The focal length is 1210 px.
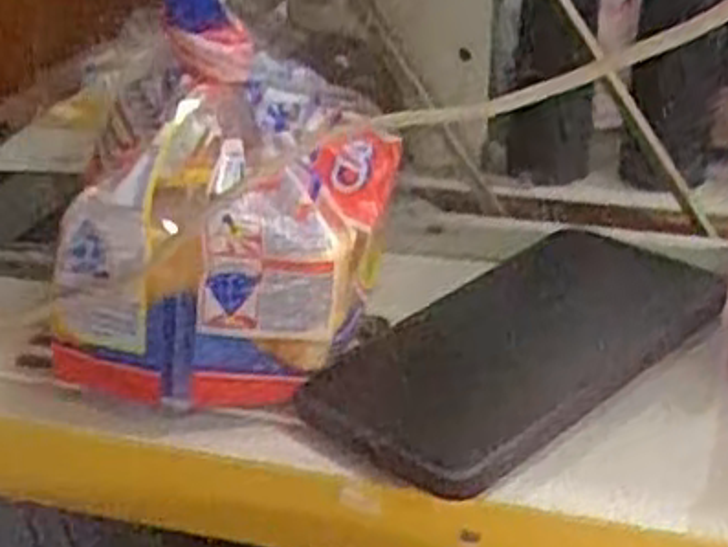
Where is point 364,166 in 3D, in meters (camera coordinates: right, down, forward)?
(0.000, -0.037, 0.422)

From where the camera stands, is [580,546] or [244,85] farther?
[244,85]

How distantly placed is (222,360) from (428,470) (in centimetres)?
8.1

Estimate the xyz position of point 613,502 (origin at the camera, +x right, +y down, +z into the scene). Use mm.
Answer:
(83, 76, 404)

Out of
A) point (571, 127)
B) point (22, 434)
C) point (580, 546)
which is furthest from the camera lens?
point (571, 127)

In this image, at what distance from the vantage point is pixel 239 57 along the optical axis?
417mm

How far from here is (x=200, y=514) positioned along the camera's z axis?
41.0cm

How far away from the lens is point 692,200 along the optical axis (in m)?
0.55

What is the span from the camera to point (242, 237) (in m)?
0.38

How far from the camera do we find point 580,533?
36.9 centimetres

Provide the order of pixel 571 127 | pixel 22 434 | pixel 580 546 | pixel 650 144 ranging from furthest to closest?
pixel 571 127 → pixel 650 144 → pixel 22 434 → pixel 580 546

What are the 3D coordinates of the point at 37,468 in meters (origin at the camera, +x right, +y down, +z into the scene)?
(-0.111, 0.066, 0.407)

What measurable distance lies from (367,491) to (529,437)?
0.178 ft

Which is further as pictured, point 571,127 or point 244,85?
point 571,127

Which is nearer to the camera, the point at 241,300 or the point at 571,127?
the point at 241,300

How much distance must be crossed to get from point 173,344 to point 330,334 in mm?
53

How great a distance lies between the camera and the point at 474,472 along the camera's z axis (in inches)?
14.72

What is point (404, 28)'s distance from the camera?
610 millimetres

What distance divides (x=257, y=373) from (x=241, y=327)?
2.0 cm

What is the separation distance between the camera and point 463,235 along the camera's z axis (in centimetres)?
53.2

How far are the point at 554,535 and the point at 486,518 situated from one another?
0.069ft

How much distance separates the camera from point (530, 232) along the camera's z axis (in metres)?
0.53

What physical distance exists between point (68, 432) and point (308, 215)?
0.11m
